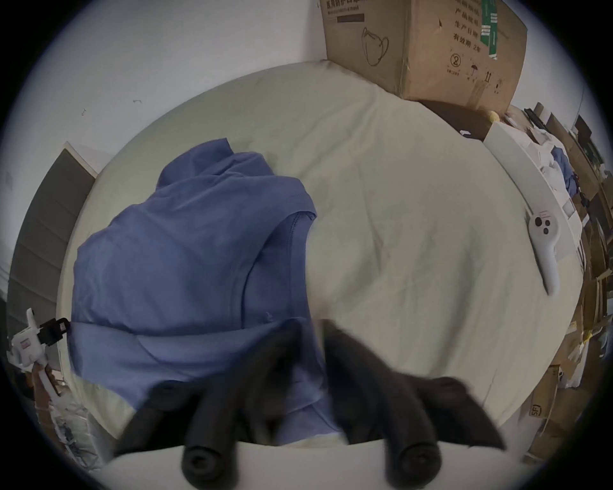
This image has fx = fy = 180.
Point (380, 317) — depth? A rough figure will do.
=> About 13 centimetres
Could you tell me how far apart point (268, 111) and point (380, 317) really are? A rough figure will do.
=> About 39 centimetres
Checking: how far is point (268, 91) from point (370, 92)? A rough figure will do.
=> About 26 centimetres
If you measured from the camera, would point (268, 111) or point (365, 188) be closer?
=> Point (365, 188)
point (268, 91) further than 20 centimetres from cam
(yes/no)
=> Yes
